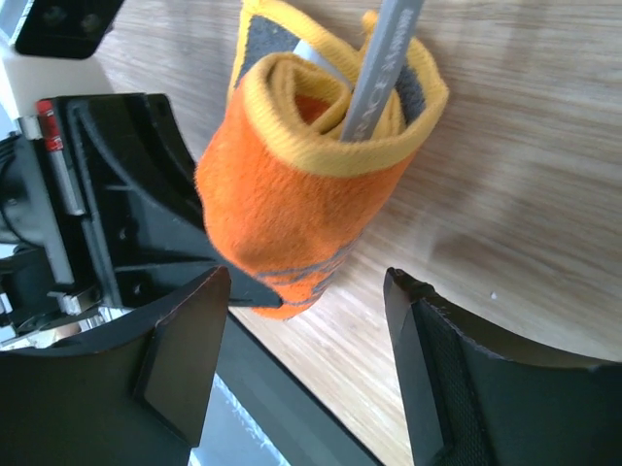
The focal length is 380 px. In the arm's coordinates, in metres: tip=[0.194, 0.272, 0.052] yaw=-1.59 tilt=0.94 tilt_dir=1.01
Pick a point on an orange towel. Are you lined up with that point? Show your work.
Orange towel: pixel (290, 194)
Going straight down, the gripper lands at: (317, 272)
Offset right in the picture ≈ 0.019 m (as if seen from straight overhead; perspective puts the point's pixel left of the landing spot)
Offset up in the picture ≈ 0.044 m
Picture right, in the arm's axes = (cos(yaw), sin(yaw)) = (cos(-1.59), sin(-1.59)) = (-0.019, -1.000)
Picture up, in the arm's axes = (-sin(yaw), cos(yaw)) = (1.000, -0.019)
Move = offset right × picture right + offset up × picture up = 0.019 × (-0.019, -1.000) + 0.044 × (1.000, -0.019) = (0.044, -0.020) m
Goal = tip + move = (0.194, 0.272) + (0.044, -0.020) = (0.238, 0.252) m
Length of the move = √(0.044² + (-0.020)²) = 0.048 m
Lined up (within 0.02 m)? 0.048 ≥ 0.02, so no
